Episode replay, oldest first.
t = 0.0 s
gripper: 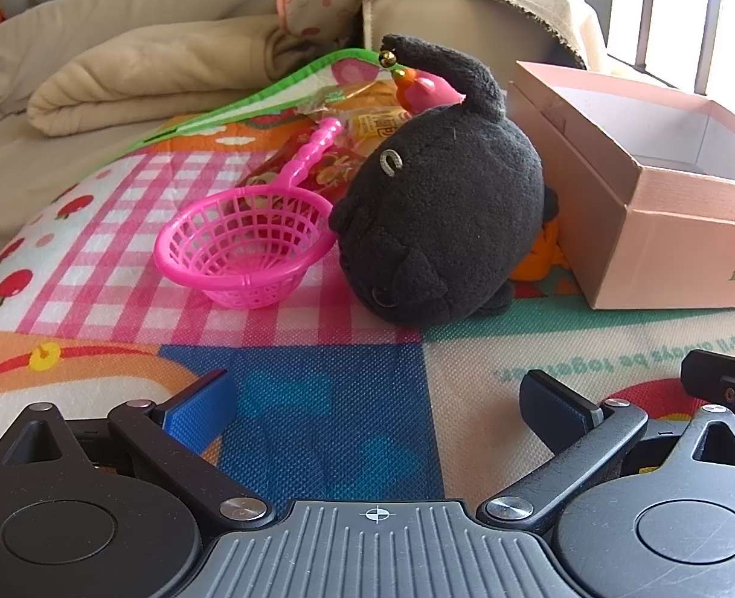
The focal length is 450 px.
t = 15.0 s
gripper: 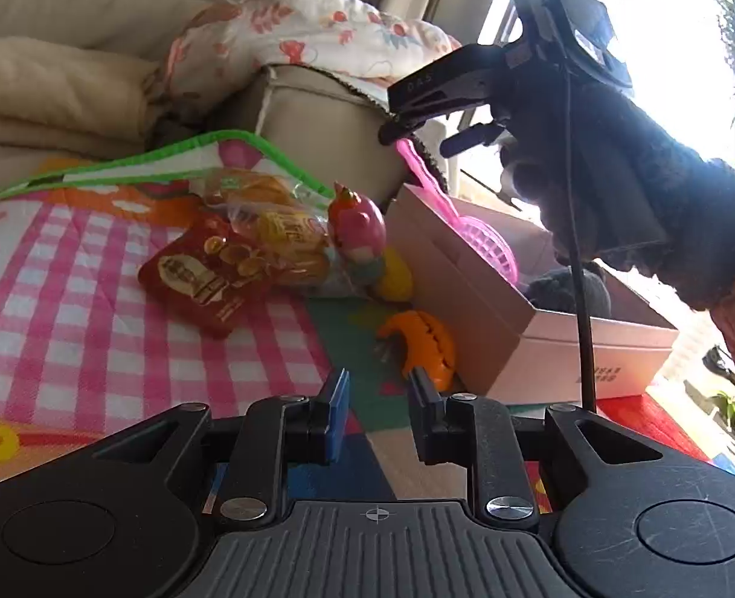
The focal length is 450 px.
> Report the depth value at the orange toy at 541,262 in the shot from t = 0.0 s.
The camera is 196 mm from the orange toy at 541,262 in the shot from t = 0.0 s.
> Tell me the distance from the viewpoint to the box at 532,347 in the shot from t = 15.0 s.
It's 234 mm away.
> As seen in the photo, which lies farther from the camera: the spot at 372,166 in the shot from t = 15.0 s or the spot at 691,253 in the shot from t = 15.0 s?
Farther: the spot at 372,166 in the shot from t = 15.0 s
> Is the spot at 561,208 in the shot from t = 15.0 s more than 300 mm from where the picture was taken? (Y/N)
N.
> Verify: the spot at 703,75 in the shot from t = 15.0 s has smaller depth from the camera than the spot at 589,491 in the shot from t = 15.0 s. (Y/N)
N.
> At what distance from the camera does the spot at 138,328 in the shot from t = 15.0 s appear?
Around 210 mm.
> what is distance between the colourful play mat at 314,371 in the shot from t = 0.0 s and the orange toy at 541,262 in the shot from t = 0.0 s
It's about 112 mm.
